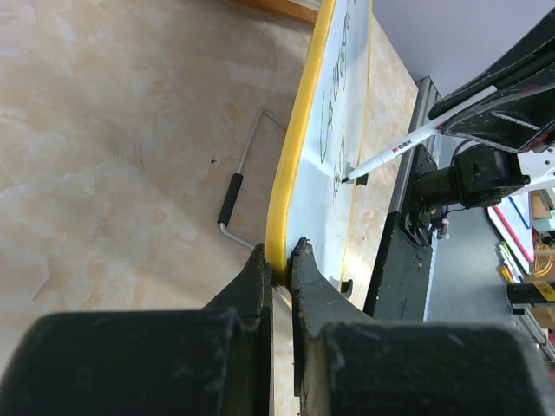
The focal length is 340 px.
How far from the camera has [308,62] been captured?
0.13m

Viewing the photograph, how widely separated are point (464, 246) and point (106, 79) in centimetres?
69.8

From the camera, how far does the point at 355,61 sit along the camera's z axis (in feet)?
0.83

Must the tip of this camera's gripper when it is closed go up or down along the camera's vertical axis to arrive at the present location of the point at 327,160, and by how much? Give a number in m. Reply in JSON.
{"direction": "up", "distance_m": 0.045}

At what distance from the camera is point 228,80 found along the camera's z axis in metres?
0.33

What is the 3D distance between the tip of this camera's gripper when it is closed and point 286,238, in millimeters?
38

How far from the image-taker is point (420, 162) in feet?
1.93

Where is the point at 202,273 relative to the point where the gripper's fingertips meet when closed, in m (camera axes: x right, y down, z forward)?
(-0.065, 0.034, 0.126)

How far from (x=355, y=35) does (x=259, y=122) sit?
0.453 ft

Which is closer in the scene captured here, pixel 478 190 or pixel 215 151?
pixel 215 151

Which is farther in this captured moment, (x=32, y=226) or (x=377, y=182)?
(x=377, y=182)

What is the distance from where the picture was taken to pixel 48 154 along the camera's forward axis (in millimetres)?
214

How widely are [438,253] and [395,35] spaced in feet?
1.47

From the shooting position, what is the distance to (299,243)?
0.13 metres

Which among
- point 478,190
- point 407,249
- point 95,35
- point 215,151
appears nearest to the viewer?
point 95,35

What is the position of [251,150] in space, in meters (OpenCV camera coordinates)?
(-0.030, -0.057, 0.333)

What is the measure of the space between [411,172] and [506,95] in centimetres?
34.0

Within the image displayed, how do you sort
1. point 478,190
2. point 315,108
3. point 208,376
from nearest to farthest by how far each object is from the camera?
point 208,376, point 315,108, point 478,190

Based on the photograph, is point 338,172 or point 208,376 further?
point 338,172

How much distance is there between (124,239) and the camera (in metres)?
0.24

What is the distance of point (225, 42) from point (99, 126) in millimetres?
160

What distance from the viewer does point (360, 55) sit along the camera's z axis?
0.28 meters

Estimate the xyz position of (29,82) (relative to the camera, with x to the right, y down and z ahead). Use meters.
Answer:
(-0.161, -0.081, 0.214)

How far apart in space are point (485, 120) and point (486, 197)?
275 millimetres

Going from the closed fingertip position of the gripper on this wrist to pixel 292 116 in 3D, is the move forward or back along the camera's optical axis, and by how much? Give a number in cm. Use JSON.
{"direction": "back", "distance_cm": 2.7}

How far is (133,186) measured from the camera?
24.8cm

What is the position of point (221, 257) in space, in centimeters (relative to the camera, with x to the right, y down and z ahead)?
(-5.2, 4.2, 29.0)
